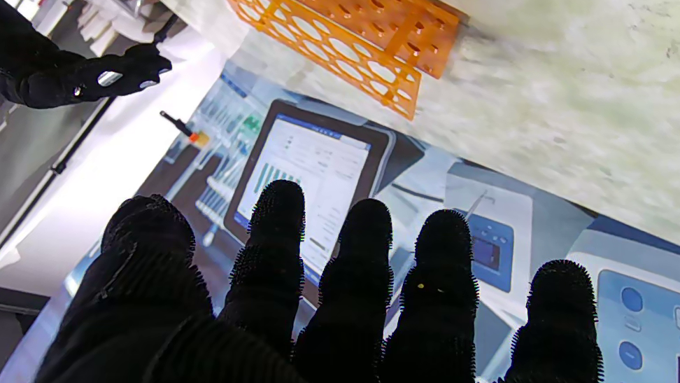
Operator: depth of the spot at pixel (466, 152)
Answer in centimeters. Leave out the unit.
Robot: 53.8
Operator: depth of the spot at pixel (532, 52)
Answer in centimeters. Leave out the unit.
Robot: 25.4
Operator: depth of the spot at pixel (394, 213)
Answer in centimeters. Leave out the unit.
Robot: 74.0
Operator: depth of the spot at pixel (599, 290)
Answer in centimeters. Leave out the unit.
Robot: 53.2
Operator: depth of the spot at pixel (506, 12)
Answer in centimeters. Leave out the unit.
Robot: 23.5
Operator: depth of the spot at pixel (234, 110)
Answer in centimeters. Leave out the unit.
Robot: 112.9
